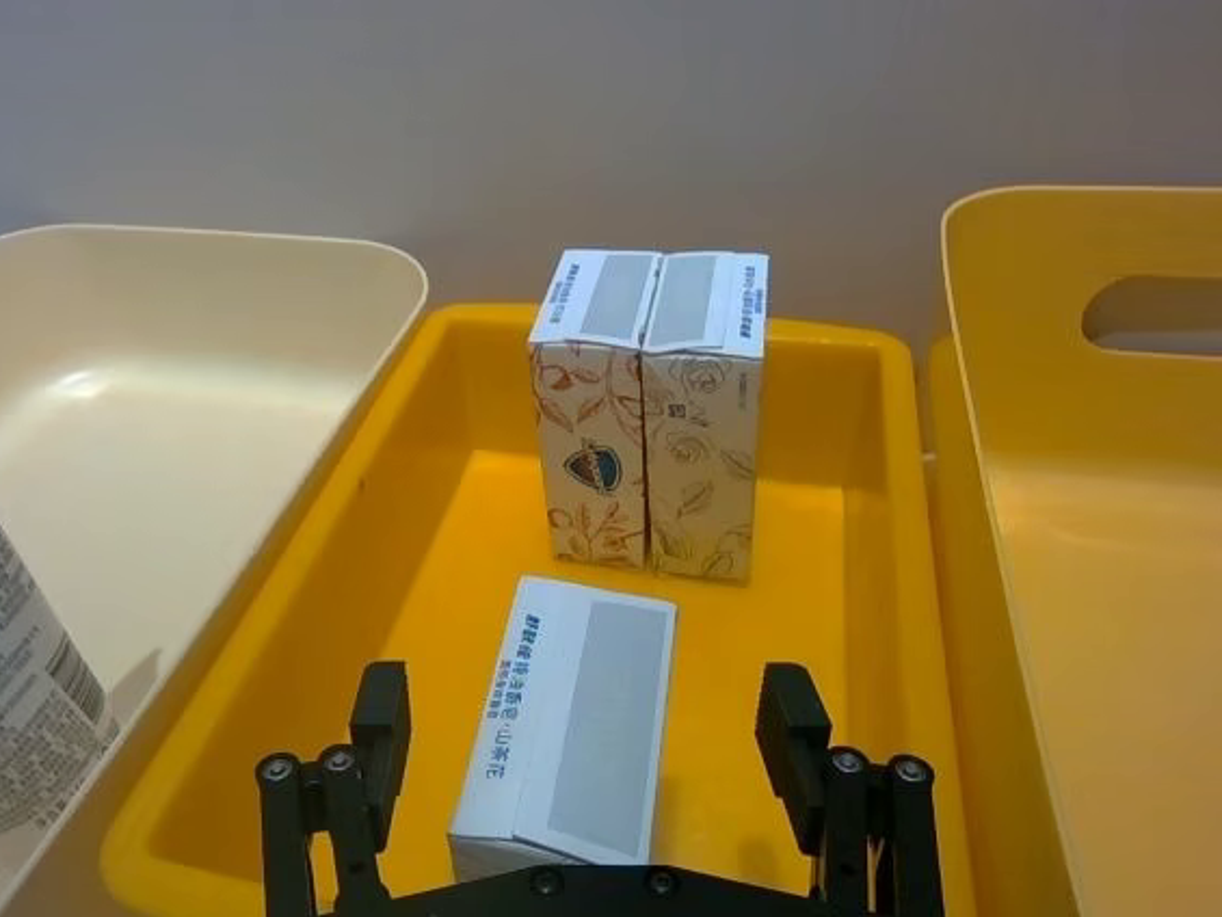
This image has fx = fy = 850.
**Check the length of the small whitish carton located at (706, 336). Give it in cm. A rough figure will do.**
~11 cm

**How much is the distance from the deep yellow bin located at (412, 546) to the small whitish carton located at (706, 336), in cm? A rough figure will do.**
~14 cm

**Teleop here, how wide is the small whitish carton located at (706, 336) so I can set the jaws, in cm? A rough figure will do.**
~3 cm

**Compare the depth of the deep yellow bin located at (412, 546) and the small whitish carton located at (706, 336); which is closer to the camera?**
the small whitish carton

